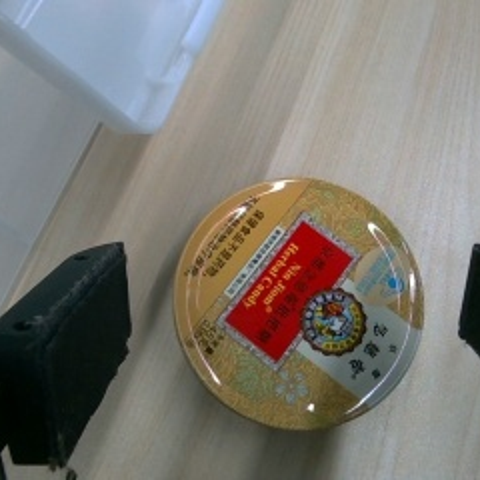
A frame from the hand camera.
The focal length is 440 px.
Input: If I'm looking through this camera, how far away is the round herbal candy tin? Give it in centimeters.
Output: 12.1
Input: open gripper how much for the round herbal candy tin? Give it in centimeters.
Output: 6.9
